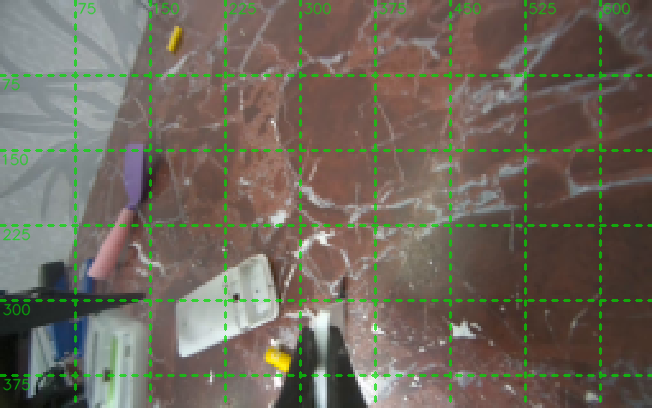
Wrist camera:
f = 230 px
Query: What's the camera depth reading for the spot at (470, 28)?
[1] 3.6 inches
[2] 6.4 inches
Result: 2
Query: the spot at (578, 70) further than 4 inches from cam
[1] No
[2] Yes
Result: 2
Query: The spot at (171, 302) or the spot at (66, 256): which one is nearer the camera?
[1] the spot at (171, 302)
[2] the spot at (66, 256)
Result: 1
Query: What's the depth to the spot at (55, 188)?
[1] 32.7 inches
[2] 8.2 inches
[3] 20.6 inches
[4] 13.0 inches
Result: 3
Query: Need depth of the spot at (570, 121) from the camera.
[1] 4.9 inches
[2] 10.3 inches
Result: 1
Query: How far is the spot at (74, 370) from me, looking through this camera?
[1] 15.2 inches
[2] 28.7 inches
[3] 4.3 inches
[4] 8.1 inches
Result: 1
